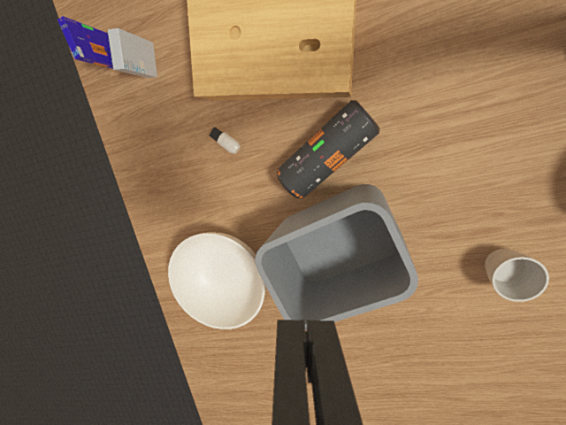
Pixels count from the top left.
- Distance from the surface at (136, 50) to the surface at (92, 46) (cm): 6.1
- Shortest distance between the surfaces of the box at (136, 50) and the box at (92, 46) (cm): 3.7
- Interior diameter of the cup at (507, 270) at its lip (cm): 5.2
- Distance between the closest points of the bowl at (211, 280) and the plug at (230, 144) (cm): 11.6
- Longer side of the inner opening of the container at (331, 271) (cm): 14.7
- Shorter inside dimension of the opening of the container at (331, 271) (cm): 10.2
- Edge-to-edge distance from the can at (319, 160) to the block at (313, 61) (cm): 0.6
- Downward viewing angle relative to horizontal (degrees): 70
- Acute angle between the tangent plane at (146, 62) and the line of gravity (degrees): 0
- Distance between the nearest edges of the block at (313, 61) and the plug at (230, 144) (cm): 3.7
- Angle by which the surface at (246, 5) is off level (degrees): 0
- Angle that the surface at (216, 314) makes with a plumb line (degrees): 24
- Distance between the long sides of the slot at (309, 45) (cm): 1.2
